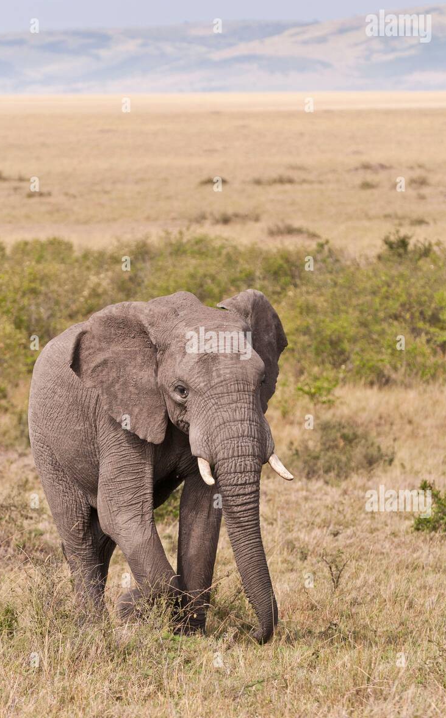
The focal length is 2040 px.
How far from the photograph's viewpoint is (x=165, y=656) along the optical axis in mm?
10225

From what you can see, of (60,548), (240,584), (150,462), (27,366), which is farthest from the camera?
(27,366)

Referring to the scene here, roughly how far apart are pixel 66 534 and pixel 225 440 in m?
3.16

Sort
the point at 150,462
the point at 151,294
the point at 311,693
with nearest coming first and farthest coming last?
1. the point at 311,693
2. the point at 150,462
3. the point at 151,294

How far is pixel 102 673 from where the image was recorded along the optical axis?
979 cm

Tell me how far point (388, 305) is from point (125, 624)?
59.2 ft

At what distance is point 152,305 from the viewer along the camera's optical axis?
1121 cm

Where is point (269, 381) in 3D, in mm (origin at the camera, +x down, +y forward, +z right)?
(127, 11633, 267)

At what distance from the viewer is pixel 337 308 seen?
29.4m

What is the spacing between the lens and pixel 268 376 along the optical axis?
11641 millimetres

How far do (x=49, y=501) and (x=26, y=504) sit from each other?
4.57 m

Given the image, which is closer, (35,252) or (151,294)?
(151,294)

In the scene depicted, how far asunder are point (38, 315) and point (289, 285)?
6698 mm

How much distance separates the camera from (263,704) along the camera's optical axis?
9139mm

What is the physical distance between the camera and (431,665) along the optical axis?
10.1 m

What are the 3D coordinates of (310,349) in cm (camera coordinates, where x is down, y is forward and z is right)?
(-13, 2805, 120)

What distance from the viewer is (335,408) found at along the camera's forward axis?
24.0 metres

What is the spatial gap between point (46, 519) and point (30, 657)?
7.64 meters

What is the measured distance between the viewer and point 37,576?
11.6 meters

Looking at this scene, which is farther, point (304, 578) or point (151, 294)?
point (151, 294)

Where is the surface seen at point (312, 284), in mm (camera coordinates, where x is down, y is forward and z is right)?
(-1208, 33043, 1440)

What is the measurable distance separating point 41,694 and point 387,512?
9.16 metres
